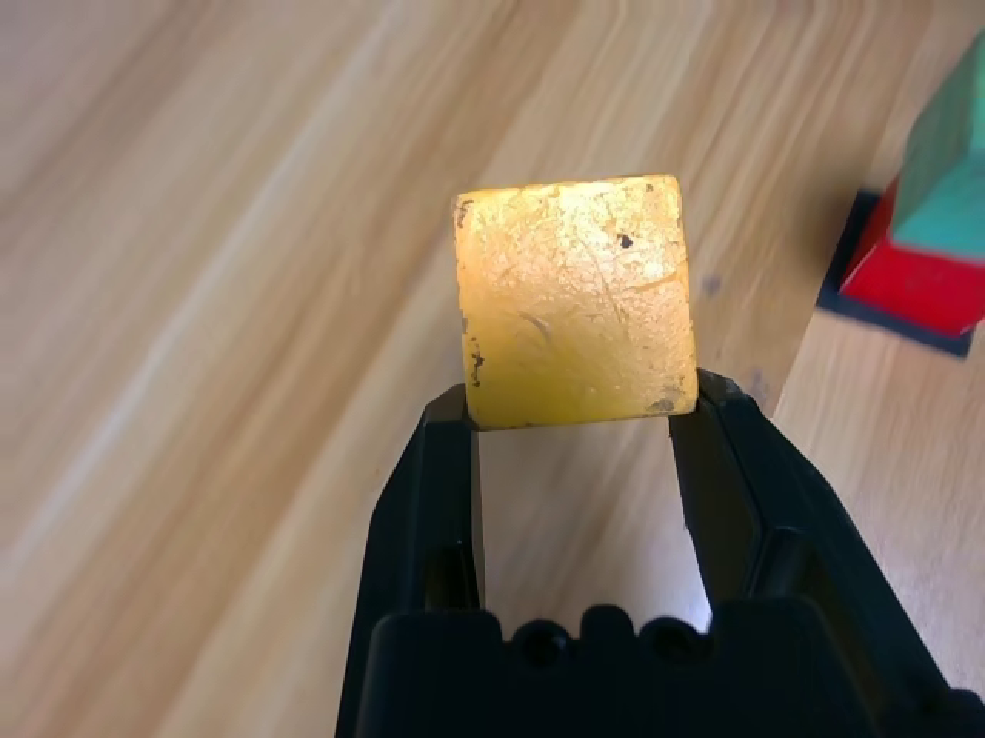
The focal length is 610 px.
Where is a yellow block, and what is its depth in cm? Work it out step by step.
Position in the image: (573, 268)
Opposite edges: (564, 183), (585, 422)
Span in pixels = sqrt((585 - 564)**2 + (422 - 183)**2) = 240 px
True span ~ 3.9 cm
Depth = focal length * true span / span in pixels = 610 * 3.9 / 240 = 9.9 cm
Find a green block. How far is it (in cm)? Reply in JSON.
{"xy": [939, 216], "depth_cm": 15.9}
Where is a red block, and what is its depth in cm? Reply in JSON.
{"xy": [928, 291], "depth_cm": 18.8}
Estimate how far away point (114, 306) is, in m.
0.254
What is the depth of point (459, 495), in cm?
8.7
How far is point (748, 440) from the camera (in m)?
0.090
